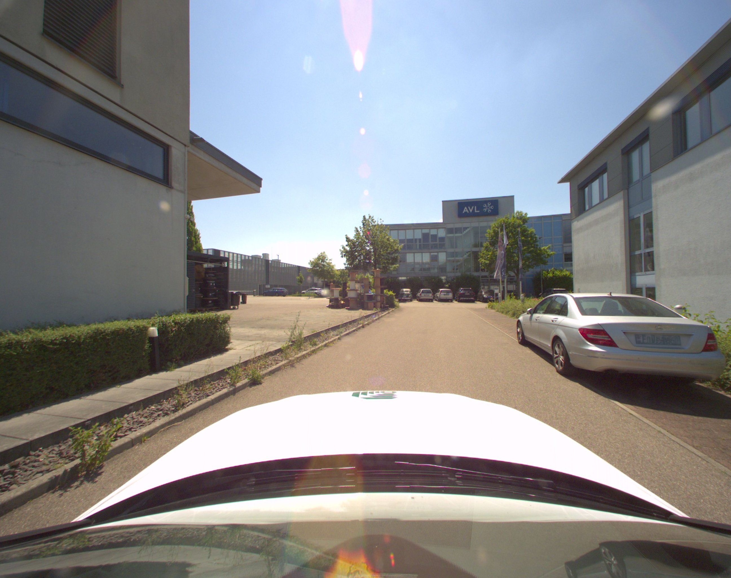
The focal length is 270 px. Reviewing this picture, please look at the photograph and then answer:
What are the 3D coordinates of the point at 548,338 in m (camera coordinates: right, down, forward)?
(3.62, 1.02, 5.56)

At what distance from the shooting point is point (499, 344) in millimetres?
7563

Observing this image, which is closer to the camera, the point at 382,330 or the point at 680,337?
the point at 680,337

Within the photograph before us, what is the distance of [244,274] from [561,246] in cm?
5957

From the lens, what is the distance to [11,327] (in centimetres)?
379

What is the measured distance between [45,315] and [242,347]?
10.6ft

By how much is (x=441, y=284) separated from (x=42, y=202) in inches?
1418

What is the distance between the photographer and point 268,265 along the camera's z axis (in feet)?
231

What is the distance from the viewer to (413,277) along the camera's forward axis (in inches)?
1644

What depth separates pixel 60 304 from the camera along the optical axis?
4295mm

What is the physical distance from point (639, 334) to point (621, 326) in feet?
0.71

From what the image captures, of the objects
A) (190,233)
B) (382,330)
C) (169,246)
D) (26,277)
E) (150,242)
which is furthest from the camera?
(382,330)

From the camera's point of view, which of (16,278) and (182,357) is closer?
(16,278)

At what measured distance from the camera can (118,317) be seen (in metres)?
5.07

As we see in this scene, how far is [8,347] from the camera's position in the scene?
296 cm

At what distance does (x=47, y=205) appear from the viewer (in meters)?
4.16

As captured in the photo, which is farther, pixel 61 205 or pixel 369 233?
pixel 369 233

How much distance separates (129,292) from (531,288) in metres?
43.2

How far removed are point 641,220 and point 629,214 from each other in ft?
3.30

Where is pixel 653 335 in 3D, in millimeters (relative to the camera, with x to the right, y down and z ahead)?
(3941, 666, 3813)

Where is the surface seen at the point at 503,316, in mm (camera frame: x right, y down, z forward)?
(7134, 1553, 14710)

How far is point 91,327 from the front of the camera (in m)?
3.95

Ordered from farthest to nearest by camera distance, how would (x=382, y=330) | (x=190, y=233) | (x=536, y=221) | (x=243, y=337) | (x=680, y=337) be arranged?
(x=536, y=221) > (x=382, y=330) > (x=243, y=337) > (x=190, y=233) > (x=680, y=337)
